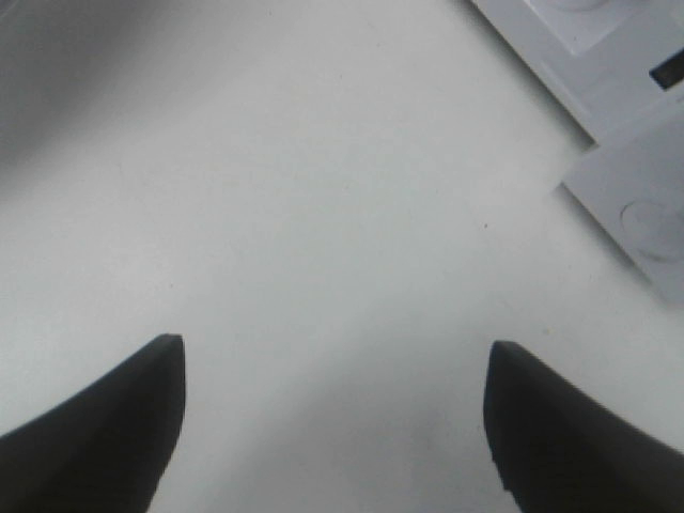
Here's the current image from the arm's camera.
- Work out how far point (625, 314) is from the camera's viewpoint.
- about 11.6in
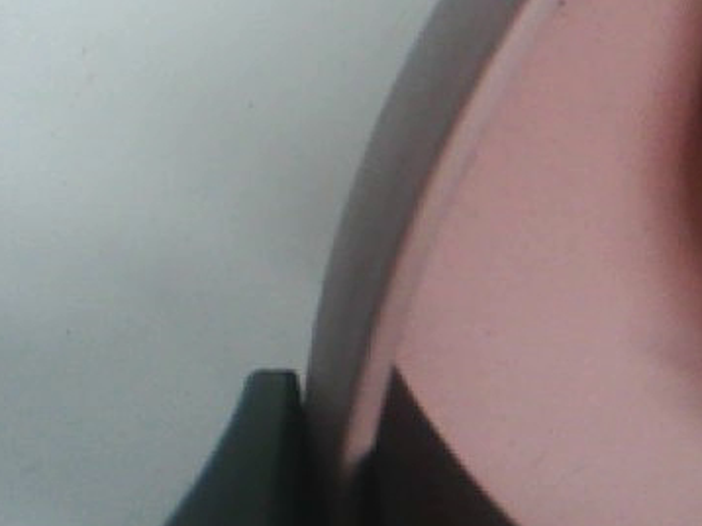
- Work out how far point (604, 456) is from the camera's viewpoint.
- about 5.6in
